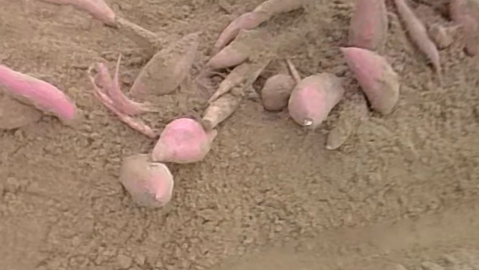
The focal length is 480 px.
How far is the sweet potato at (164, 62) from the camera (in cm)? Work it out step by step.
Edge pixels: (197, 32), (138, 99)
Actual span ≈ 16.6 cm
Span in pixels = √((197 - 138)² + (99 - 32)²) = 89 px
Depth = focal length × actual span / span in pixels = 480 × 16.6 / 89 = 89.5 cm
